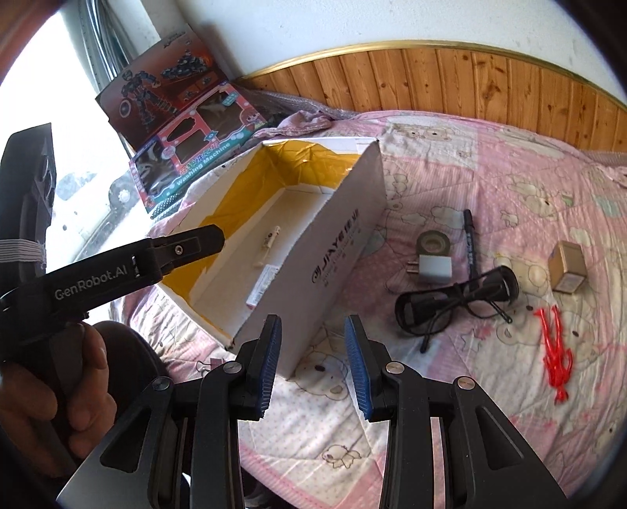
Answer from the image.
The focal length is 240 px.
Input: What depth would a depth sensor at the camera report for point 444,114? Tell me briefly.
Output: Looks like 488 mm.
Input: Locate the tape roll with one point.
Output: 433,243
Input: Where in the image do you see the white plug, and how far from the camera (in mm)?
Output: 433,269, 260 mm
